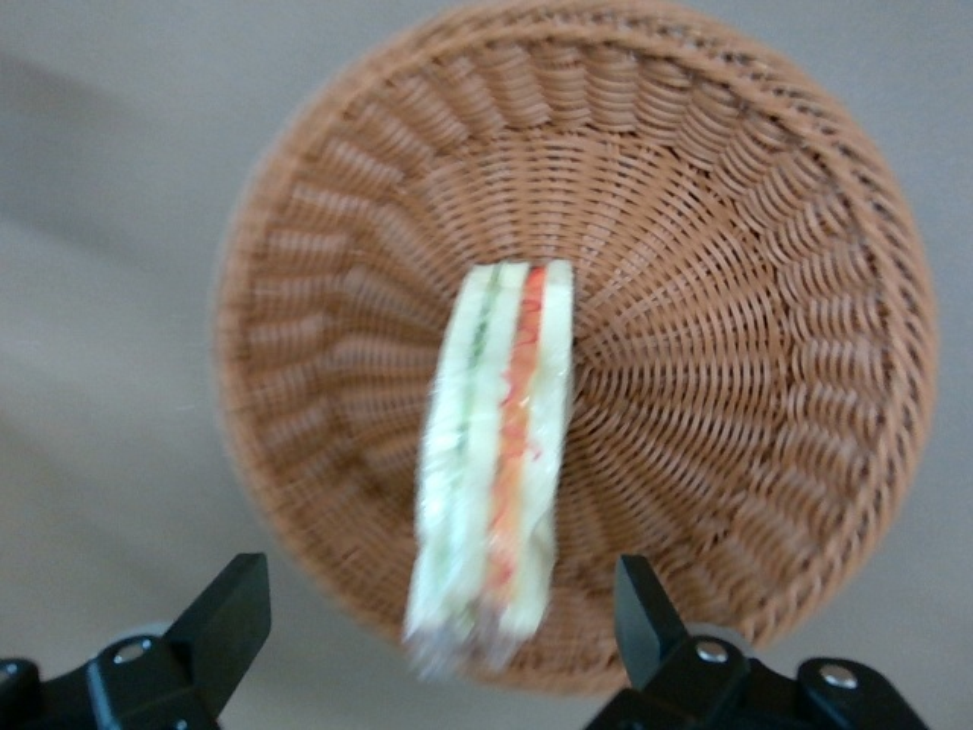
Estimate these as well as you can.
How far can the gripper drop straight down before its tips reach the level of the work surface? 145 millimetres.
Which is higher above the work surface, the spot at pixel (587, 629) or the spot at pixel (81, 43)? The spot at pixel (587, 629).
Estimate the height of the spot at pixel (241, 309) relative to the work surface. 52 millimetres.
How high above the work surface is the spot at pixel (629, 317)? 16 millimetres.
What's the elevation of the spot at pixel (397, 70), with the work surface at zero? 53 millimetres.
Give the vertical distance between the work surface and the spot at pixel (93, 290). 0 millimetres.
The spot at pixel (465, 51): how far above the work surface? 47 millimetres.
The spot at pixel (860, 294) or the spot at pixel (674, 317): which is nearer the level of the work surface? The spot at pixel (674, 317).
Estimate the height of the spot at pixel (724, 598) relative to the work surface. 43 millimetres.
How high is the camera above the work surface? 288 millimetres.
